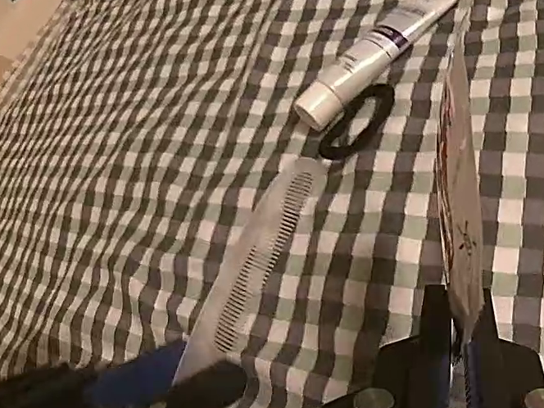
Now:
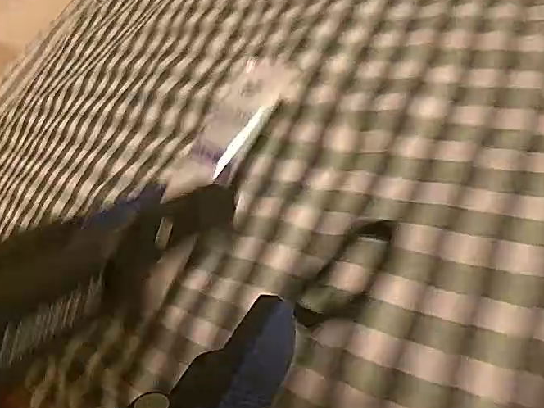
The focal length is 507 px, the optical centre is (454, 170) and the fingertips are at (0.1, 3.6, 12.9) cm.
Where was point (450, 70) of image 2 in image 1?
out of view
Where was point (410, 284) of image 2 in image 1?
[405, 117]
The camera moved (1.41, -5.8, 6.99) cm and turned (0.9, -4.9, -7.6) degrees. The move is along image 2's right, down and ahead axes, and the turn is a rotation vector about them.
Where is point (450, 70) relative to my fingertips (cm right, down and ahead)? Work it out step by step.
Match in image 1: out of view, so can't triangulate
Depth: about 21.8 cm
Right of the camera = (x - centre x) * depth / focal length = (450 - 454) * 21.8 / 507 = -0.2 cm
Down from the camera = (y - centre y) * depth / focal length = (70 - 170) * 21.8 / 507 = -4.3 cm
From the fingertips = (right, down, depth) - fingertips = (-0.2, -4.3, 21.8) - (0.1, 3.6, 12.9) = (-0.3, -7.9, 8.9) cm
Between the fingers? no
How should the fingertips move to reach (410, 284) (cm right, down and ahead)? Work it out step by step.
Match in image 1: (405, 117)
Lens distortion: small
With the camera's turn undone = (405, 117) rotated by (-0.9, 4.9, 7.6) degrees = (455, 122)
Parallax in y = 122 - 284 = -162 px
Pixels from centre = 122 - 170 = -48 px
Depth = (focal length * move down - pixels from centre * move ahead) / parallax = (507 * (-5.8) - (-48) * 6.99) / (-162) = (-2940.6 - (-335.52)) / (-162) = -2605.08 / (-162) = 16.1 cm
Right of the camera = (x - centre x) * depth / focal length = (410 - 454) * 16.1 / 507 = -1.4 cm
Down from the camera = (y - centre y) * depth / focal length = (284 - 170) * 16.1 / 507 = 3.6 cm
From the fingertips = (right, down, depth) - fingertips = (-1.4, 3.6, 16.1) - (0.1, 3.6, 12.9) = (-1.5, 0.0, 3.2) cm
Between the fingers? no
